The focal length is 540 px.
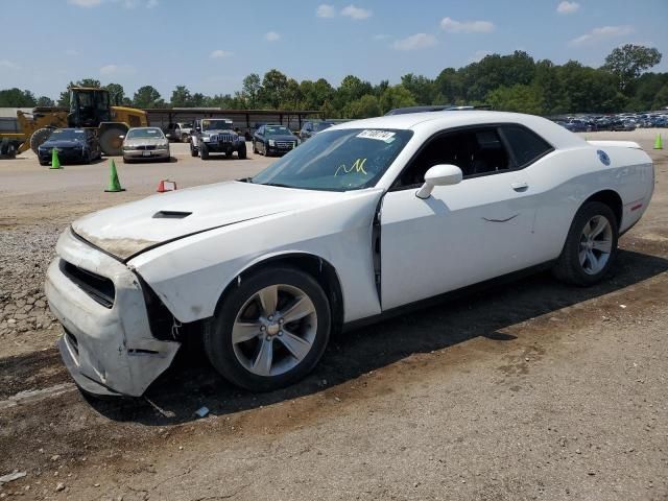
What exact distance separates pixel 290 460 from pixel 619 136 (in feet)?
173

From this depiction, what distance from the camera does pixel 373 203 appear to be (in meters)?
3.56

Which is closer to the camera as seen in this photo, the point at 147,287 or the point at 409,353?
the point at 147,287

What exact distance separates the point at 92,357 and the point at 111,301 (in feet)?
1.05

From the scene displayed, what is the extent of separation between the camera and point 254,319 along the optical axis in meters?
3.24

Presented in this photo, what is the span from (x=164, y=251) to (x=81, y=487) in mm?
1189

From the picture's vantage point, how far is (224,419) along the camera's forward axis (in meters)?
3.04

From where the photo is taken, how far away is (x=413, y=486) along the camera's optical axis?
2.42 m

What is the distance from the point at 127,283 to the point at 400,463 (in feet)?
5.35

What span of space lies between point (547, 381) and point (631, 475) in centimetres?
93

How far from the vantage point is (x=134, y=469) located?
2621mm

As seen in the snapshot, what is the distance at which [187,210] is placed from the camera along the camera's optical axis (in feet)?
11.3

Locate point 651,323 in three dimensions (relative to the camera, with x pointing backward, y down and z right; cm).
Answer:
(-425, 57, 249)

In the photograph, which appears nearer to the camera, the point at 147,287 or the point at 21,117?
the point at 147,287

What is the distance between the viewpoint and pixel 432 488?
240 centimetres

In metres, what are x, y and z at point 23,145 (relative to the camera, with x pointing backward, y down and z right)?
(-29.02, -5.60, -16.58)

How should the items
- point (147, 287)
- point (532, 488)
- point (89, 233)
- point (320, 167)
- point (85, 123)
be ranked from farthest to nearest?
point (85, 123), point (320, 167), point (89, 233), point (147, 287), point (532, 488)

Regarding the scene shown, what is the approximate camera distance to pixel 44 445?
2836mm

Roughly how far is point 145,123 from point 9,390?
1267 inches

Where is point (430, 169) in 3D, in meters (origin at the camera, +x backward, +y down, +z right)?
(-3.65, -0.54, 0.65)

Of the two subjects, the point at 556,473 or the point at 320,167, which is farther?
the point at 320,167

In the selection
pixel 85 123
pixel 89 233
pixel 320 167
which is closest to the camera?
pixel 89 233

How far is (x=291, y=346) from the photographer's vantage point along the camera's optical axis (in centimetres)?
335
